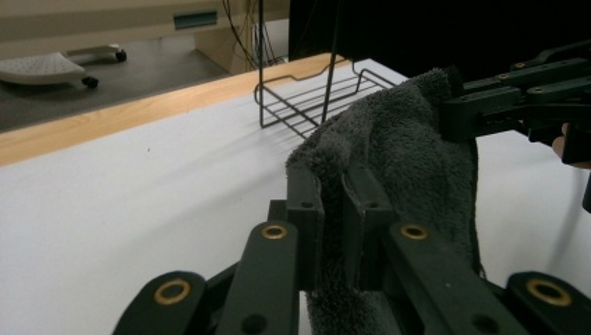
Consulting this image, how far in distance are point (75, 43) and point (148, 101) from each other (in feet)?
3.27

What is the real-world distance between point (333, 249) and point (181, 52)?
217.7 cm

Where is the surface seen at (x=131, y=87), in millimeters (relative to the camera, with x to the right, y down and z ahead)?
(-871, -427, 1595)

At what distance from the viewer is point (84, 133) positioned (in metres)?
0.39

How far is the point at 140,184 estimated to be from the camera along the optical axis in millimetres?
311

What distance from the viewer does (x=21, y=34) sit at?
1.04 m

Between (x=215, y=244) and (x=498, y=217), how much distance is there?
0.30 meters

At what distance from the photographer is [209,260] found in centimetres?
25.7

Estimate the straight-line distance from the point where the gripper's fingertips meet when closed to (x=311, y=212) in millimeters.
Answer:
37

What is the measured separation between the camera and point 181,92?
0.49 metres

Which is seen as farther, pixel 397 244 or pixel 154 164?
pixel 154 164

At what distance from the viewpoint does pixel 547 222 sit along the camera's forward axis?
33.4 cm

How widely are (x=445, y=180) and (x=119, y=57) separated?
6.802 feet

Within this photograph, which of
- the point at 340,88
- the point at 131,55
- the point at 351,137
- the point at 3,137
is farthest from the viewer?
the point at 131,55

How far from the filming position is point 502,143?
0.45m

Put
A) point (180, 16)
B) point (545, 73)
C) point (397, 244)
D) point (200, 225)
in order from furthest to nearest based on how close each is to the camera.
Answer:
point (180, 16) > point (200, 225) > point (545, 73) > point (397, 244)

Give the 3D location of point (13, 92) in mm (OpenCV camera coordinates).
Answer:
(-1351, -358, 1437)

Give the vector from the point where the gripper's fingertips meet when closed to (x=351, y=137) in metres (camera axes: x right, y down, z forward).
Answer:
(0.013, -0.020, 0.011)

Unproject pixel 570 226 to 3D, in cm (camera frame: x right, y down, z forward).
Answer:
(30.5, 6.5, 33.3)

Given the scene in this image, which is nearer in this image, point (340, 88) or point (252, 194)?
point (252, 194)

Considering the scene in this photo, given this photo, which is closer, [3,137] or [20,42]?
[3,137]

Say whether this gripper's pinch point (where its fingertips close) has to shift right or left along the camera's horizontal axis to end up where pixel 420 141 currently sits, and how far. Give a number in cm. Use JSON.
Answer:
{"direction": "right", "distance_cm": 5.4}

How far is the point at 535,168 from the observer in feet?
1.34

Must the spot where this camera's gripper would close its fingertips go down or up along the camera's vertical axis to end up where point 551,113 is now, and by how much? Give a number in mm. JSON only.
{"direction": "up", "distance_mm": 35}

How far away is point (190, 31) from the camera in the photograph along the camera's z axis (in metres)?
1.41

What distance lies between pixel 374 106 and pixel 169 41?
230.0cm

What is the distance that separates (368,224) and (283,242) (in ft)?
0.08
